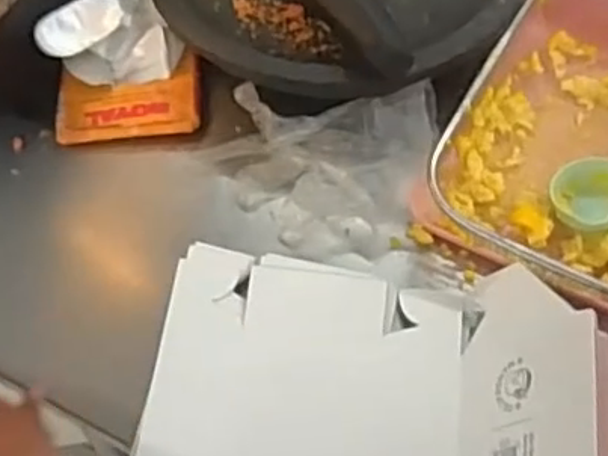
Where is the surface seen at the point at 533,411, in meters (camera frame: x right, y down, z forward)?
(0.147, 0.118, 0.543)

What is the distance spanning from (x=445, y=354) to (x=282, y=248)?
0.16 meters

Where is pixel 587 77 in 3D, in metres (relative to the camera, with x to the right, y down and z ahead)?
(0.247, -0.130, 0.754)

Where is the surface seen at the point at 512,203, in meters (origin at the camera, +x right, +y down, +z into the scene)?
(0.169, -0.019, 0.697)

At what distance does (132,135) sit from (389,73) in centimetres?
23.3

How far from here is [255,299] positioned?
2.162ft

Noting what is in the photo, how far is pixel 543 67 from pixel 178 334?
0.40 meters

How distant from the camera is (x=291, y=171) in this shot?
718 millimetres

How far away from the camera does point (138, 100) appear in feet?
2.49

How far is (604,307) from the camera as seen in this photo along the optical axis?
645 millimetres

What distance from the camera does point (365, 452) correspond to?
612mm

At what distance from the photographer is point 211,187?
72.5 centimetres

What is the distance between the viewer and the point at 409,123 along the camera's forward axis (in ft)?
2.24

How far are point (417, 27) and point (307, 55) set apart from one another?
0.10 m

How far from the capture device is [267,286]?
0.66 m

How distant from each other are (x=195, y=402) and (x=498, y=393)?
0.22 meters

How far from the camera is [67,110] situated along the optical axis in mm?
756

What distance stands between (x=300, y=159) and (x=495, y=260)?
18.2 centimetres
